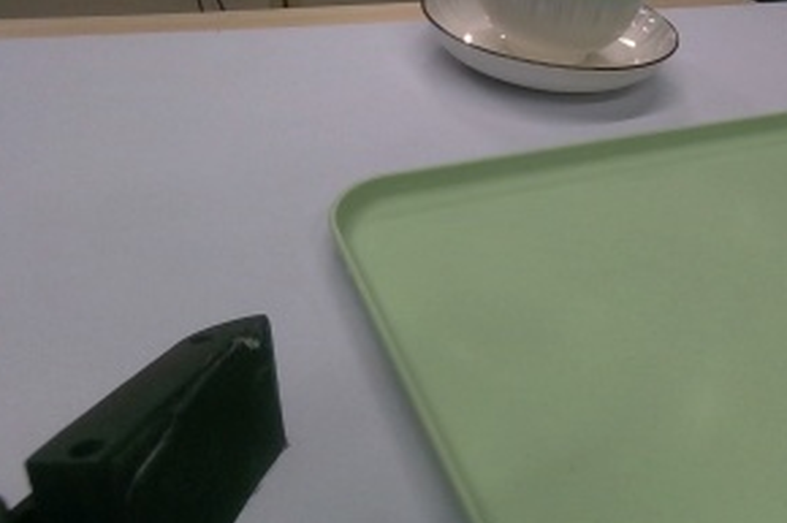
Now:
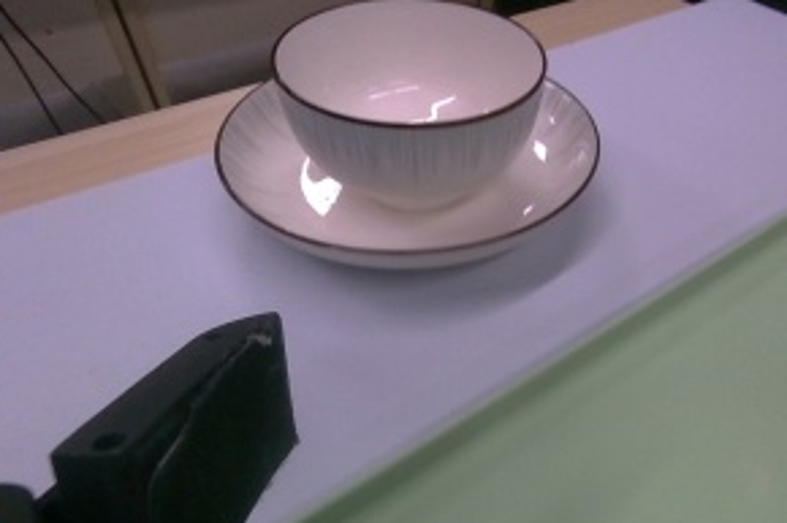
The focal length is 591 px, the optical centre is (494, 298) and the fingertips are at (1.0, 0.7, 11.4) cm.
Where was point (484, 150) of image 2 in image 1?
[603, 13]
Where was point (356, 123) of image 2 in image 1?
out of view
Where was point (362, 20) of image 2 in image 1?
out of view
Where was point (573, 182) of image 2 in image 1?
[661, 50]
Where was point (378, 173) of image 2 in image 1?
[534, 16]
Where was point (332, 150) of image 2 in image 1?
out of view
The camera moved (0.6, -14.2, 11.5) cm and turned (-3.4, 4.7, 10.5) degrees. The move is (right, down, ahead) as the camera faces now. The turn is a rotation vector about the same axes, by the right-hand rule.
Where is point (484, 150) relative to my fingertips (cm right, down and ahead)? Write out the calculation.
Same point in image 1: (603, 13)
Lens distortion: small
With the camera's turn undone = (603, 13) rotated by (3.4, -4.7, -10.5) degrees = (498, -40)
Disparity in y = -40 - 150 = -190 px
Pixels from centre = -40 - 298 = -338 px
Depth = (focal length * move down - pixels from centre * move ahead) / disparity = (591 * (-14.2) - (-338) * 11.5) / (-190) = (-8392.2 - (-3887)) / (-190) = -4505.2 / (-190) = 23.7 cm
Right of the camera = (x - centre x) * depth / focal length = (484 - 494) * 23.7 / 591 = -0.4 cm
Down from the camera = (y - centre y) * depth / focal length = (150 - 298) * 23.7 / 591 = -5.9 cm
From the fingertips = (right, down, depth) - fingertips = (-0.4, -5.9, 23.7) - (1.0, 0.7, 11.4) = (-1.4, -6.6, 12.3) cm
Is that point where the fingertips would close? no
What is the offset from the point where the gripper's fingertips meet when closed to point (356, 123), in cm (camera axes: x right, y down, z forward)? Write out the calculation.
Same point in image 1: out of view, so can't triangulate
Estimated depth: about 21.1 cm
Right of the camera = (x - centre x) * depth / focal length = (356 - 494) * 21.1 / 591 = -4.9 cm
Down from the camera = (y - centre y) * depth / focal length = (123 - 298) * 21.1 / 591 = -6.2 cm
From the fingertips = (right, down, depth) - fingertips = (-4.9, -6.2, 21.1) - (1.0, 0.7, 11.4) = (-5.9, -6.9, 9.7) cm
Is that point where the fingertips would close? no
